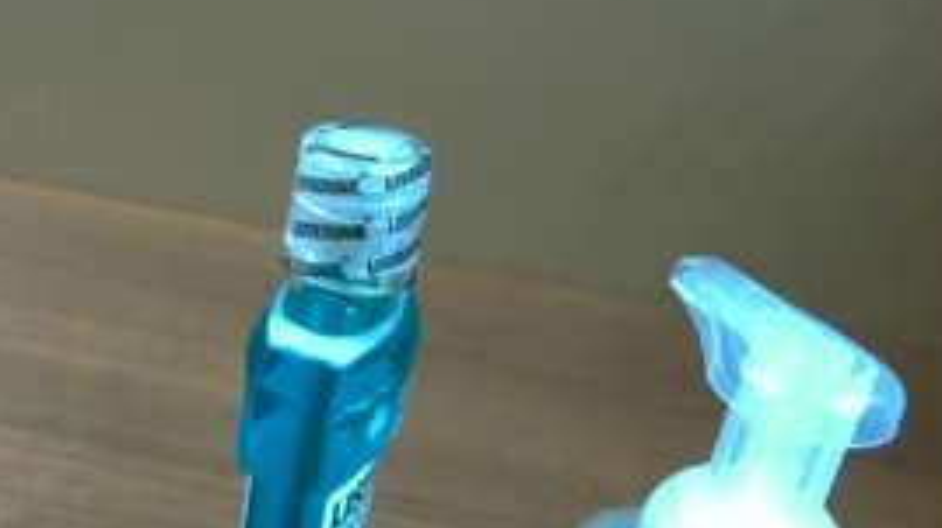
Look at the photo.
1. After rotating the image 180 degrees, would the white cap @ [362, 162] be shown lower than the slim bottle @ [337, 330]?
yes
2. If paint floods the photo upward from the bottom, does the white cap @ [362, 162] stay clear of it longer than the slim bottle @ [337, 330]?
yes
